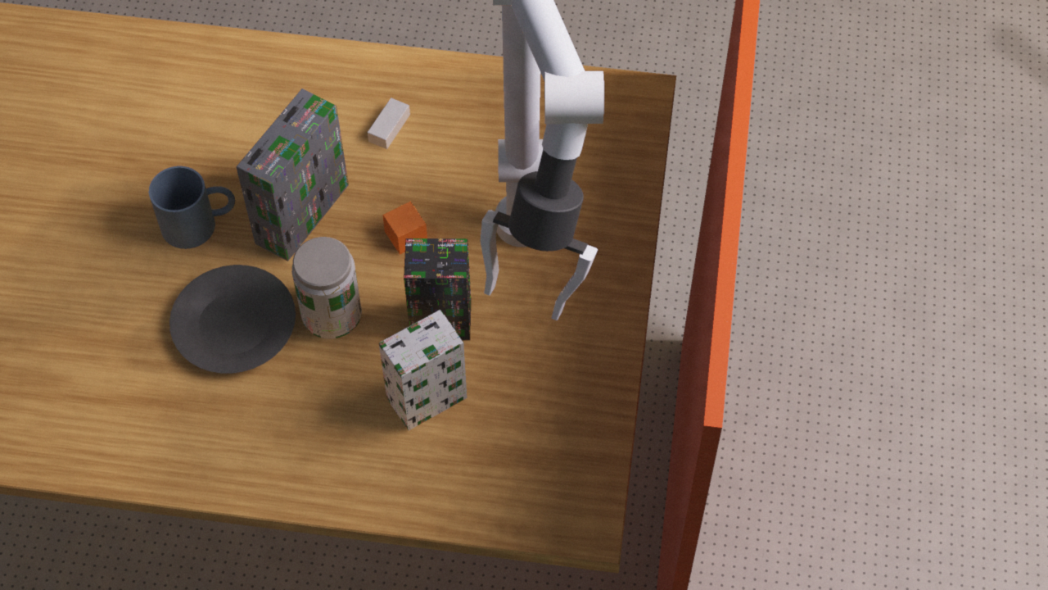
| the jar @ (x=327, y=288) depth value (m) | 2.33 |
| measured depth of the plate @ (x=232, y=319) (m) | 2.46 |
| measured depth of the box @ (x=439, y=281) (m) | 2.31 |
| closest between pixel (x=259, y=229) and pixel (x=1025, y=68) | pixel (x=259, y=229) |
